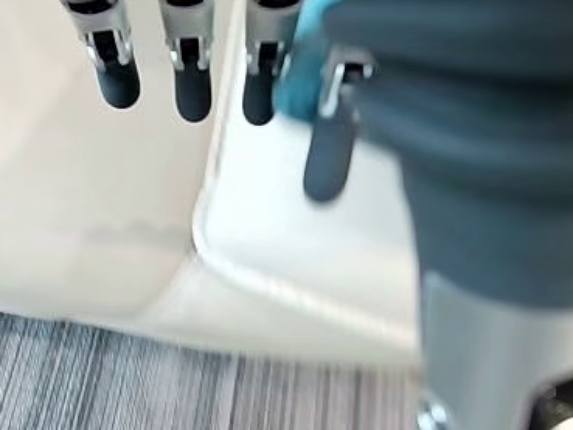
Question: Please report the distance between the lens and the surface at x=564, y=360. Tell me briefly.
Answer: 6.6 centimeters or so.

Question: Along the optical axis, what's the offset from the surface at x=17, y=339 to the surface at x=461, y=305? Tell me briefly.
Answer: Estimated -47.0 centimeters.

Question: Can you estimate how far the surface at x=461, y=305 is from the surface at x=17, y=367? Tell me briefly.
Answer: About 58.6 centimeters.

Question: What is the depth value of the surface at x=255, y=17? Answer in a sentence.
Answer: That's 14.2 centimeters.

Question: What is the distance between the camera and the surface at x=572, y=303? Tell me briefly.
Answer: Maybe 6.1 centimeters.

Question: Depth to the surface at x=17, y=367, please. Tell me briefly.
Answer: Maybe 53.5 centimeters.

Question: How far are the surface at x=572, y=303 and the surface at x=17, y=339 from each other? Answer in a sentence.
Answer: It's about 59.5 centimeters.

